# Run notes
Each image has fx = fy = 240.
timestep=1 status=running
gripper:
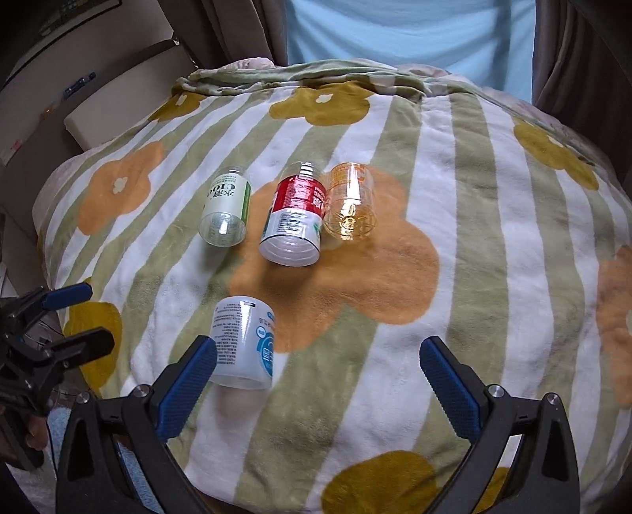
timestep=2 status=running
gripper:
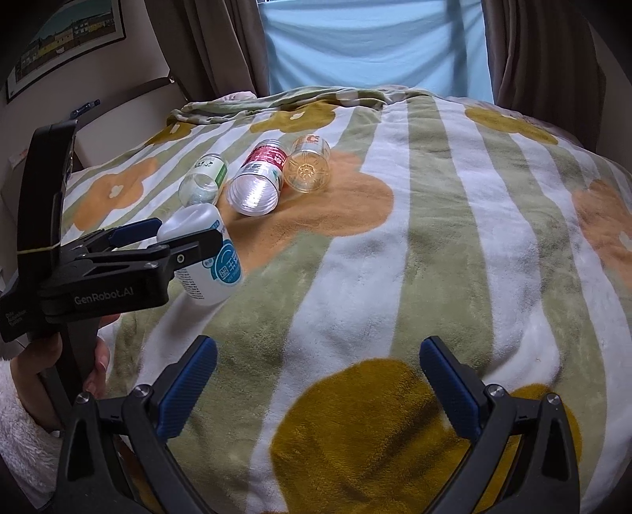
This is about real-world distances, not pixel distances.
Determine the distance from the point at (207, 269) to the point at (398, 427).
About 177 mm.
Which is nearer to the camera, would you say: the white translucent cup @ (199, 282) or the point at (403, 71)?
The white translucent cup @ (199, 282).
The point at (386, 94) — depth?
About 540 mm.
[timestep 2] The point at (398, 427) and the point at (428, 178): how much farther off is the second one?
About 168 mm.
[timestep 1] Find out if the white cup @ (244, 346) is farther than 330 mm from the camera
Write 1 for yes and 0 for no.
0
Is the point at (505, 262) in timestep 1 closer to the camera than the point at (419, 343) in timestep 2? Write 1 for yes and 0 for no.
0
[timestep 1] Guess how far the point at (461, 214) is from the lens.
About 273 mm.
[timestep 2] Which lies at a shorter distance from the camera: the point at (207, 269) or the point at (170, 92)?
The point at (207, 269).
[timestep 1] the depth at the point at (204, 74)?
About 572 mm.
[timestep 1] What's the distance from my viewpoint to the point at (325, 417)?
About 183 mm.
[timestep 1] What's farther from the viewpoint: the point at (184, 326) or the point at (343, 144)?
The point at (343, 144).
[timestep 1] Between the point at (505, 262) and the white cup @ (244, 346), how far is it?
About 299 mm.
